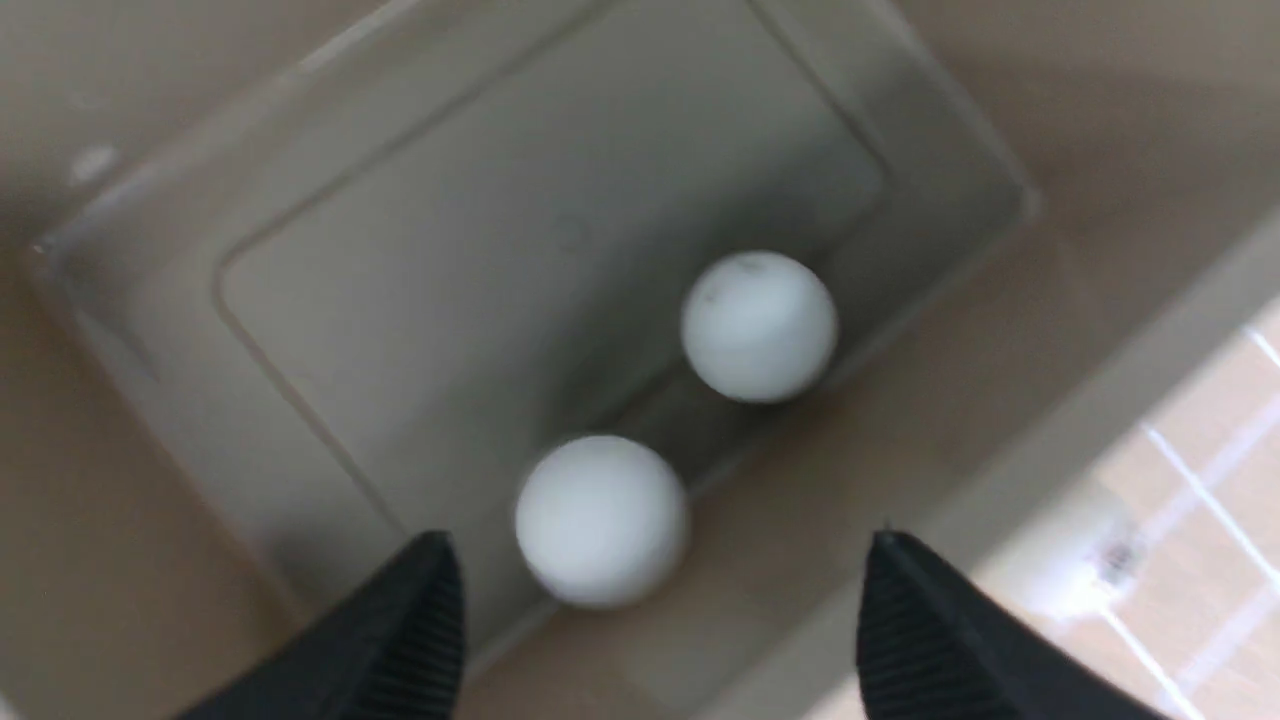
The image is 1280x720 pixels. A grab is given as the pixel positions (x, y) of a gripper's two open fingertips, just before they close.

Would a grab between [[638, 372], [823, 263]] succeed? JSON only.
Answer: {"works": true}

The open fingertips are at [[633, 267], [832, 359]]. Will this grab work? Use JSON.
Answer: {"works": false, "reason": "blocked"}

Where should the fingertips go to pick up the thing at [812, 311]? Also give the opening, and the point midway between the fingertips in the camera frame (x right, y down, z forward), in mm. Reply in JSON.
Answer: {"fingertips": [[643, 391], [841, 285]], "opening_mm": 65, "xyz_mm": [28, -10, 253]}

